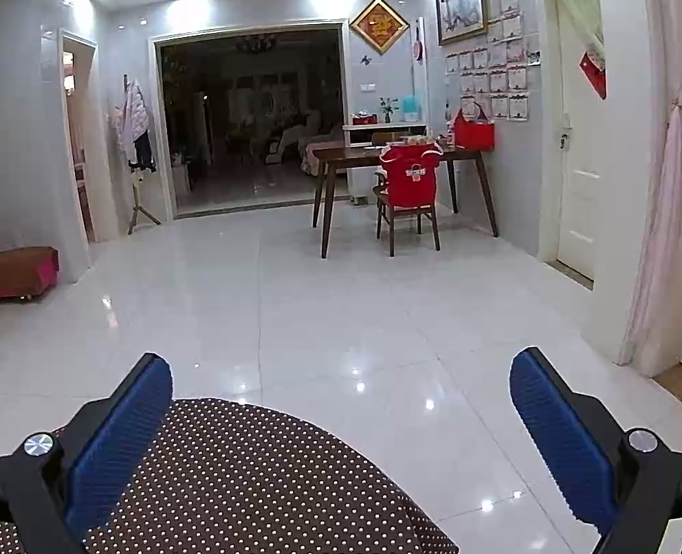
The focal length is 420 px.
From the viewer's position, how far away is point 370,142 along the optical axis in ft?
15.258

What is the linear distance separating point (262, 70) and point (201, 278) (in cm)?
344.6

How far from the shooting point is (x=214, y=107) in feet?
17.203

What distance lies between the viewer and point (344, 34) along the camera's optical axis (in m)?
4.440

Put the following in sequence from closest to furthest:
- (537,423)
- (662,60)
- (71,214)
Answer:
(537,423) → (662,60) → (71,214)

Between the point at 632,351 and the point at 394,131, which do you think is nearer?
the point at 632,351

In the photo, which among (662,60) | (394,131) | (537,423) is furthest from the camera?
(394,131)

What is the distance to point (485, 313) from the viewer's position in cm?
228.1

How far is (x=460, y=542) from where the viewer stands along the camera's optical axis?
1.007 metres

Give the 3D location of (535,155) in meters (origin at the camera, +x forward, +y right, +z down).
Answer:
(2.763, 1.407, -0.853)

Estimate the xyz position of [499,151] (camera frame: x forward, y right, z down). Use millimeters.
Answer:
(3223, 1305, -1011)

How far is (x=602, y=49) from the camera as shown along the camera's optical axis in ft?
6.061

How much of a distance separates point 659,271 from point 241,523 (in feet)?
5.489

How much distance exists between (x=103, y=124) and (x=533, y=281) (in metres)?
4.351

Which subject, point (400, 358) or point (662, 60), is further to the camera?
point (400, 358)

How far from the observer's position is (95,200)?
13.070 ft

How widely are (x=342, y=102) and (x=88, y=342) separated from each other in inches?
153.53

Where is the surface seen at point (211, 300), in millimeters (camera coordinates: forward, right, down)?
(2669, -834, 156)

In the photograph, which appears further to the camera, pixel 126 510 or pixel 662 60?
pixel 662 60

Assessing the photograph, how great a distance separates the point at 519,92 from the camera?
2770mm

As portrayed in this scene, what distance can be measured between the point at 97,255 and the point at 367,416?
130.32 inches

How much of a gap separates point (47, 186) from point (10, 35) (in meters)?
1.392

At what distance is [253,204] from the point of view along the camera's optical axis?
5.033 meters
